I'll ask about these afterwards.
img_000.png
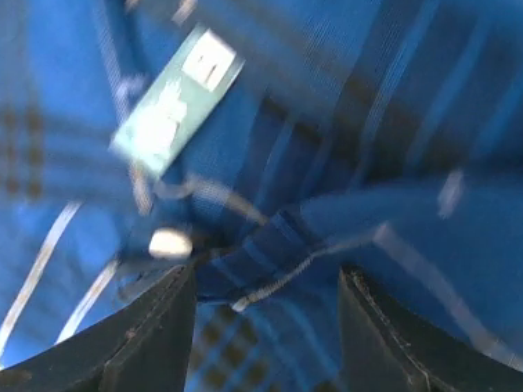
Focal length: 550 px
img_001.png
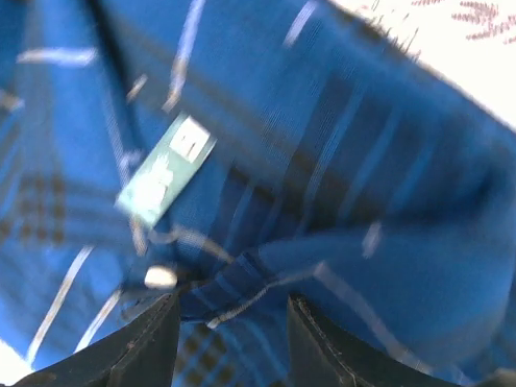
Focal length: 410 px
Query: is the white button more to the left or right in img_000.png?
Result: Left
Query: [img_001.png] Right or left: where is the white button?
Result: Left
